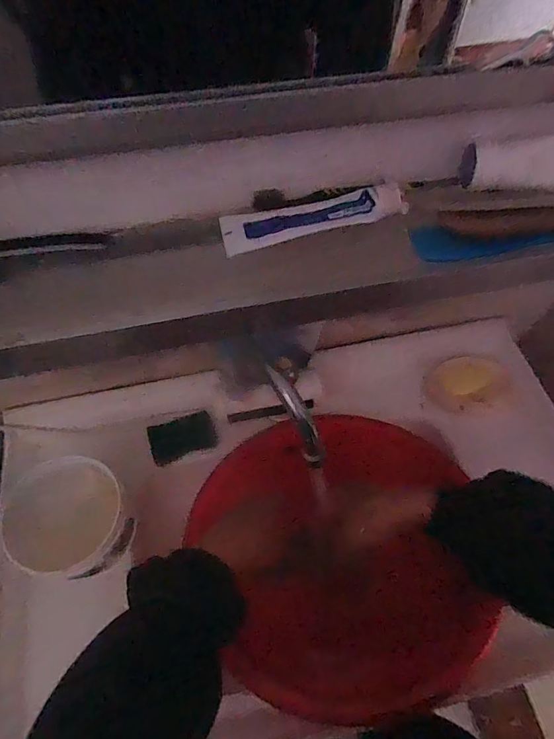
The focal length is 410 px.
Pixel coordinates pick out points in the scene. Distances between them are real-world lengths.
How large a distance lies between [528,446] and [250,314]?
43.6 centimetres

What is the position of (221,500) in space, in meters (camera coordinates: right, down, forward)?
(-0.070, 0.165, 0.520)

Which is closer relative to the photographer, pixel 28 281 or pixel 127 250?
pixel 28 281

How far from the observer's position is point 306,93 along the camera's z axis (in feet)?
1.388

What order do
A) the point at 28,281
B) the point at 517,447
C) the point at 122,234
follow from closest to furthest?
1. the point at 28,281
2. the point at 122,234
3. the point at 517,447

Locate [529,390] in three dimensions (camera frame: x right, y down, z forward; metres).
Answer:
(0.372, 0.032, 0.610)

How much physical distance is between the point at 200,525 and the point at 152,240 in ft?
1.092

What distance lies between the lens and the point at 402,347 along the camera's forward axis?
640 millimetres

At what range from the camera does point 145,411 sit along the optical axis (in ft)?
1.958

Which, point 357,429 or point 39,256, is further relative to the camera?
point 357,429

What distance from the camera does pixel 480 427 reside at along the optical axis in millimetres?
613

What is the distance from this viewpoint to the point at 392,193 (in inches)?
14.26

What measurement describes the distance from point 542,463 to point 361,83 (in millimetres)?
533

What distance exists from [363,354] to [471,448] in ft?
0.684

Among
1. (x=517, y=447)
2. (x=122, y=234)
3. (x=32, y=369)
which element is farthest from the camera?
(x=517, y=447)

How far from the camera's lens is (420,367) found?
64.0cm

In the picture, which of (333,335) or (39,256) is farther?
(333,335)

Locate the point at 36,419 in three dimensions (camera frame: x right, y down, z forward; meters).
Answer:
(-0.340, 0.071, 0.586)

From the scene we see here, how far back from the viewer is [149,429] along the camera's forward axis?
0.601m

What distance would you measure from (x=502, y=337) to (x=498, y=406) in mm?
107

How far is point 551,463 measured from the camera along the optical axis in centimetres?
57.6

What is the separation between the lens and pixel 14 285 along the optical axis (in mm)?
396

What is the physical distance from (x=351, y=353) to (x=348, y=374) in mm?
33
